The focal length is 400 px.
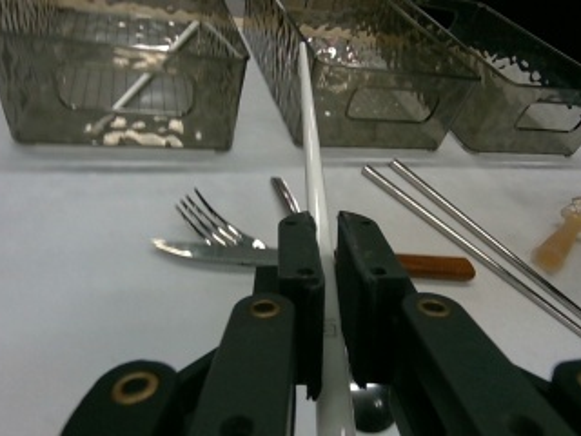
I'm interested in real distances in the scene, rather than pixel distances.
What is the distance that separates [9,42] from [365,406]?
0.878 feet

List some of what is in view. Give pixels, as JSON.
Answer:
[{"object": "white chopstick", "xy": [313, 155]}]

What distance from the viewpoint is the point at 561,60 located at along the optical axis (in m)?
0.45

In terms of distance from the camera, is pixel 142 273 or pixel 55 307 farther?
pixel 142 273

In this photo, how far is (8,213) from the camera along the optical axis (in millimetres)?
223

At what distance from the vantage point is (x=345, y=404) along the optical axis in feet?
0.25

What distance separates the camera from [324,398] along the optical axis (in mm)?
76

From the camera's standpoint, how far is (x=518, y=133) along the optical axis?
387 mm

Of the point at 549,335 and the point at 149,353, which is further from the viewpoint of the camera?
the point at 549,335

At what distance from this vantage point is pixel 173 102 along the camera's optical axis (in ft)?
0.87

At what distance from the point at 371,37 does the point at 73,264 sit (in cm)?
45.1

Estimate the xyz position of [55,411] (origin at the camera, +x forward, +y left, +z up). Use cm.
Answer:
(16.0, 9.6, -7.9)

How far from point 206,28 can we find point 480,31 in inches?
15.50

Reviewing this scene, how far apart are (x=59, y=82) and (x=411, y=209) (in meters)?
0.26

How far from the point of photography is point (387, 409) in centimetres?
18.5

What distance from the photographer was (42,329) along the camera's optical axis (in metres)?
0.18

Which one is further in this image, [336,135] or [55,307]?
[336,135]

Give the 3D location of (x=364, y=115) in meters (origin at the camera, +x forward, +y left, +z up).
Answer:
(0.326, -0.061, 0.085)
